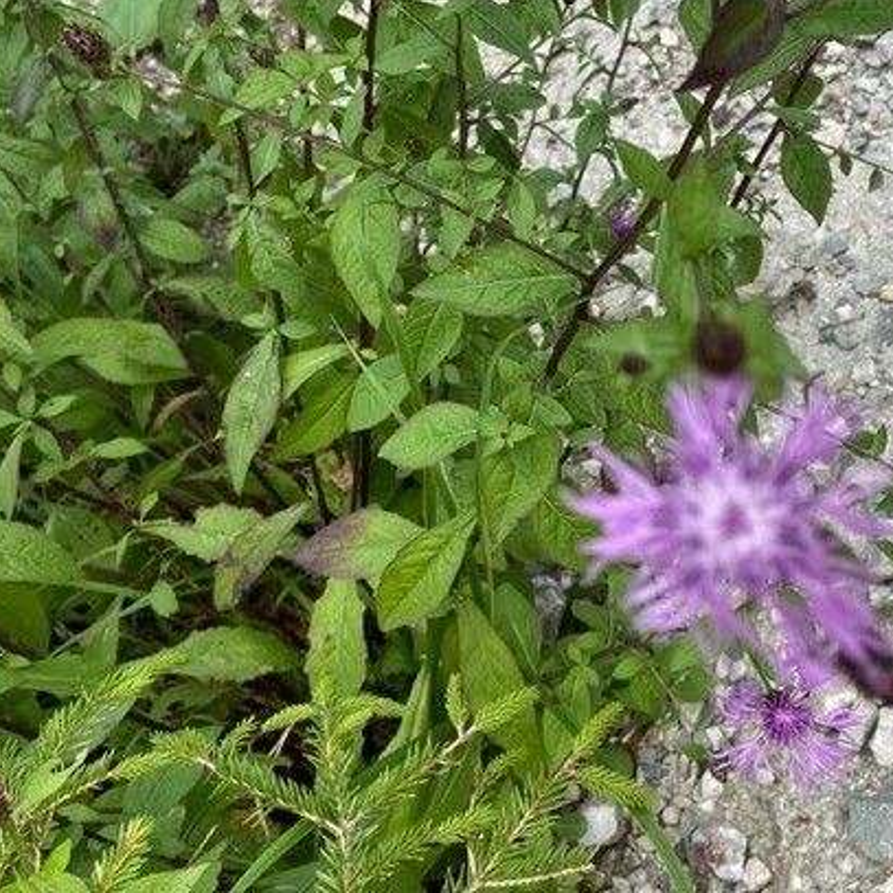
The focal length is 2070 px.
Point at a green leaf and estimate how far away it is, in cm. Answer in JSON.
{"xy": [251, 407], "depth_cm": 77.8}
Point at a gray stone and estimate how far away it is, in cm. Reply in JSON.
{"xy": [885, 826], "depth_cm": 80.7}
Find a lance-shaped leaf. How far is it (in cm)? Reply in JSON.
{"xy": [738, 40], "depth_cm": 54.1}
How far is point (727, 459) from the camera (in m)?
0.46
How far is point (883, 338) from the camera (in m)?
0.96
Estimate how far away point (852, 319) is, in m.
0.98
